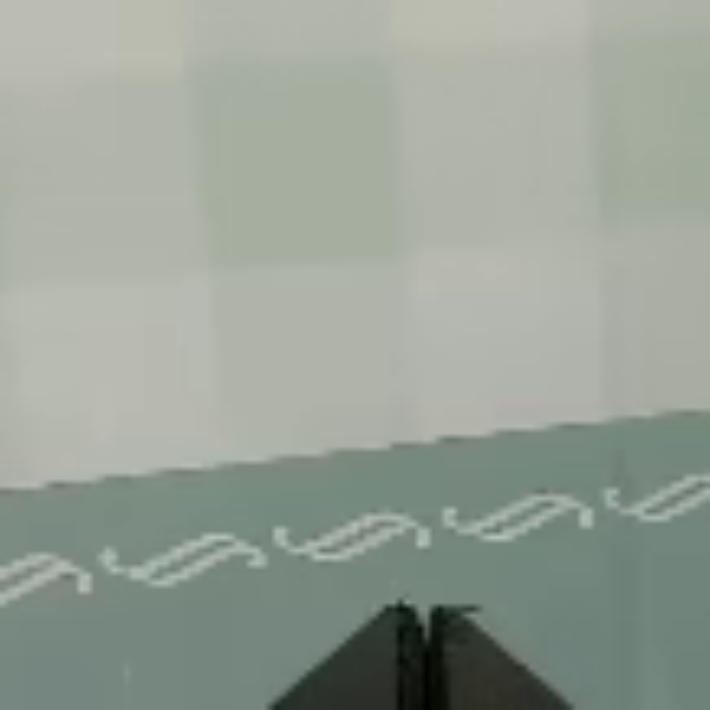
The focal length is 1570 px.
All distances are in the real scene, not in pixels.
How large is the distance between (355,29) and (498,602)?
0.123 meters

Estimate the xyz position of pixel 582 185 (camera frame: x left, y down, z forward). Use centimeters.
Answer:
(-4.6, -3.4, 31.8)

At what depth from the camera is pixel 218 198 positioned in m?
0.310

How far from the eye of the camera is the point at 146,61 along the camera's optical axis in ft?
0.997

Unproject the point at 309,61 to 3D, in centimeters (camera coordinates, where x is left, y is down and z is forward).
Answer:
(0.9, -5.7, 30.7)

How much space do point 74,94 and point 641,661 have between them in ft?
0.551

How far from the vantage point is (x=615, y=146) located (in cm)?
31.8

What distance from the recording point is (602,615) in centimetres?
33.5

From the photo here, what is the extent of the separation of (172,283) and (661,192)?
0.101 m

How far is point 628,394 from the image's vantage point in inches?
12.88

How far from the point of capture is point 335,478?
0.323m

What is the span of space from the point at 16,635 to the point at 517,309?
122 mm

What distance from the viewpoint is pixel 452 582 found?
0.330m

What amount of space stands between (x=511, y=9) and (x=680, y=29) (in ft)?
0.115

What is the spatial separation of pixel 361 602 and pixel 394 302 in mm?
64

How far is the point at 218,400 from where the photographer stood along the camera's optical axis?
317mm

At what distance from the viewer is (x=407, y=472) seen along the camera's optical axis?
32.4 cm

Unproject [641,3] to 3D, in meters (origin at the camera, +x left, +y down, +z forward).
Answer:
(-0.057, -0.070, 0.313)
